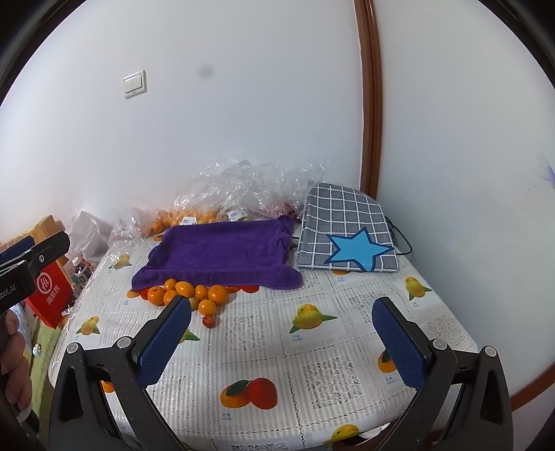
the spot at pixel (218, 219) vs the spot at pixel (240, 317) nearer - The spot at pixel (240, 317)
distance camera to the spot at pixel (241, 165) - 681 millimetres
the spot at pixel (240, 59) camera range - 499 millimetres
distance camera to the spot at pixel (207, 179) - 663 millimetres
